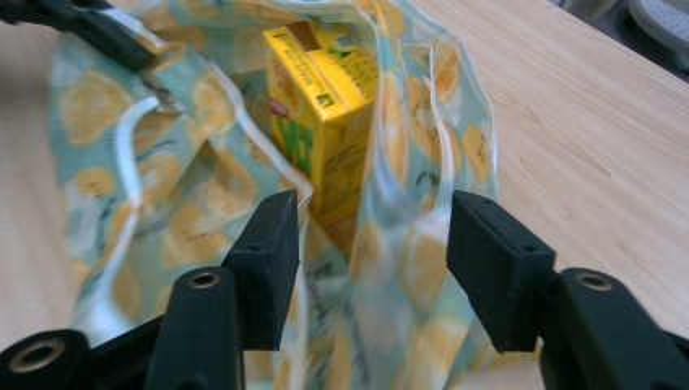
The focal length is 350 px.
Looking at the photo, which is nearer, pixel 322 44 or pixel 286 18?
pixel 322 44

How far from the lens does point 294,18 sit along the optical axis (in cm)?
18.0

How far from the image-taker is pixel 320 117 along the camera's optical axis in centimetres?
14.2

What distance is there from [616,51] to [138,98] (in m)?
0.462

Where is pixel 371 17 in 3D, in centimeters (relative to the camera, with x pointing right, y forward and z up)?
(1.2, 15.8, 8.0)

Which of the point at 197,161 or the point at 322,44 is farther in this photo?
the point at 197,161

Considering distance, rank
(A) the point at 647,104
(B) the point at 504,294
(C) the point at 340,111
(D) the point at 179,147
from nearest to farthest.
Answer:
(B) the point at 504,294 < (C) the point at 340,111 < (D) the point at 179,147 < (A) the point at 647,104

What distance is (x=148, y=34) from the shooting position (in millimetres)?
219

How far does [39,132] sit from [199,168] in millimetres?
134

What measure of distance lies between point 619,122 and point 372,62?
0.288 meters

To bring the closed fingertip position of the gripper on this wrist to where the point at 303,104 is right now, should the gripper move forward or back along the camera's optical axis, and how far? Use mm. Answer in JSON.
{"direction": "forward", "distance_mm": 41}

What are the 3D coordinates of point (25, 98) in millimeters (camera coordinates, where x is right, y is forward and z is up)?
(-242, 267, 73)

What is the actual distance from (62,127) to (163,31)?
0.084m

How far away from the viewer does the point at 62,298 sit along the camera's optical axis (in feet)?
0.647

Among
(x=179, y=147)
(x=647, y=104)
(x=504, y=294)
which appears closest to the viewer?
(x=504, y=294)

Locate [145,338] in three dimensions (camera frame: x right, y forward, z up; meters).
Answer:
(-0.036, 0.063, -0.026)

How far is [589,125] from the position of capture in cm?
31.1

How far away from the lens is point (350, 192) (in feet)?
0.680

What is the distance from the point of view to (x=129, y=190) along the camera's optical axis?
18.9 centimetres

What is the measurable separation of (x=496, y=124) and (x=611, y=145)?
10.2 cm

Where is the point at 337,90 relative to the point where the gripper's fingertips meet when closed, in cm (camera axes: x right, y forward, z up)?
(-1.2, 3.5, 5.0)

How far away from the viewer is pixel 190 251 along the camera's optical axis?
19.9cm

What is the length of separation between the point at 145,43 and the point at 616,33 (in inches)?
76.45

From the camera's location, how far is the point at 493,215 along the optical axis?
0.086 m

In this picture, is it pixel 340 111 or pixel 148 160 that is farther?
pixel 148 160

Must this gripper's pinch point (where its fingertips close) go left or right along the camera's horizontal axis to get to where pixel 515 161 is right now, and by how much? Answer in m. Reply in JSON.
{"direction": "right", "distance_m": 0.128}

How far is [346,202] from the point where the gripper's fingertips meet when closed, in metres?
0.103
